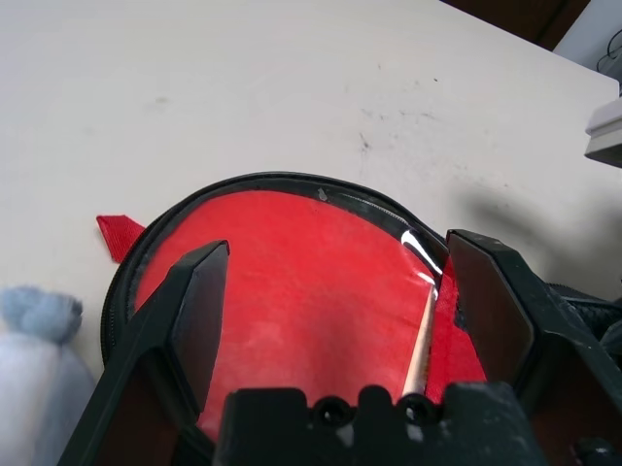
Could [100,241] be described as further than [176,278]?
Yes

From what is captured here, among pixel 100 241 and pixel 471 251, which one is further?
pixel 100 241

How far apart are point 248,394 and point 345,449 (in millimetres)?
19

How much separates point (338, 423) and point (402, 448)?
1.0 centimetres

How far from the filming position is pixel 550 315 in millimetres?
80

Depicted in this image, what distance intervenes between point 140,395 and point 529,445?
0.219ft

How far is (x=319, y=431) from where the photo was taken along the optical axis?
58 mm

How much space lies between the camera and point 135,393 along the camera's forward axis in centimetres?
7.1

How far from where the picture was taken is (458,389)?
6.3cm

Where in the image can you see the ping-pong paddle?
(311,290)

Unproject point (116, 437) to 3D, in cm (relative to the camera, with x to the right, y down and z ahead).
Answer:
(-3.3, 3.4, 6.4)

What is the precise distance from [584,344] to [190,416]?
84 millimetres

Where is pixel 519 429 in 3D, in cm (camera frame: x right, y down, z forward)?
(3.1, 2.9, 5.6)

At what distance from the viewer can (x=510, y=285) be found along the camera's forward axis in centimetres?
9.0

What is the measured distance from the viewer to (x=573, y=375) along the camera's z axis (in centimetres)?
7.2

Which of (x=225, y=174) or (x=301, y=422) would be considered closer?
(x=301, y=422)

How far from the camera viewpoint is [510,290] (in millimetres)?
88

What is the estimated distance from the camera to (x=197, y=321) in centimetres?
9.6
